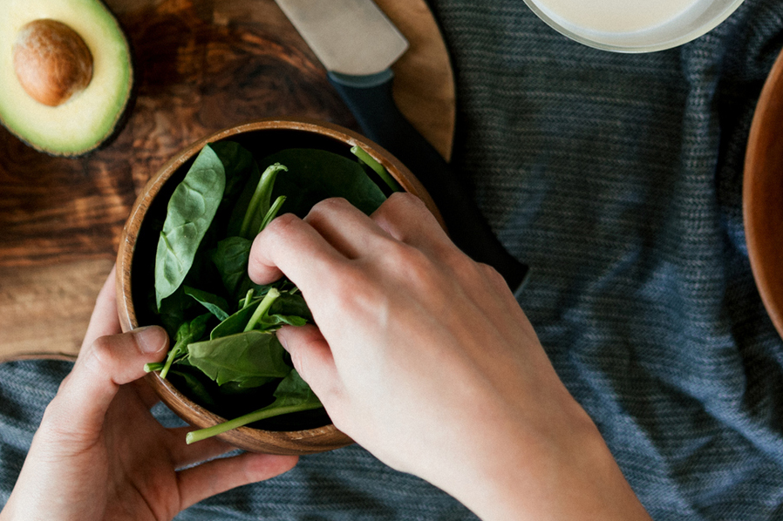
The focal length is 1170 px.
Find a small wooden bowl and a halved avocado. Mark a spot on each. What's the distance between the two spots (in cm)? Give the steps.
Small wooden bowl: pixel (154, 225), depth ≈ 45.8 cm
Halved avocado: pixel (51, 56), depth ≈ 49.7 cm
Gap across the image ≈ 8.4 cm
Depth gap = 49.7 - 45.8 = 3.9 cm
Total distance = sqrt(gap across the image^2 + depth gap^2) = sqrt(8.4^2 + 3.9^2) = 9.3 cm
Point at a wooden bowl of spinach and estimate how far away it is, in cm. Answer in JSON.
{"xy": [221, 287], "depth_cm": 45.5}
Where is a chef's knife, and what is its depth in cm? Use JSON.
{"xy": [348, 48], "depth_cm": 53.6}
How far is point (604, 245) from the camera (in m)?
0.57
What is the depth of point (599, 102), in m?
0.56
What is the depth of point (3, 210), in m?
0.56
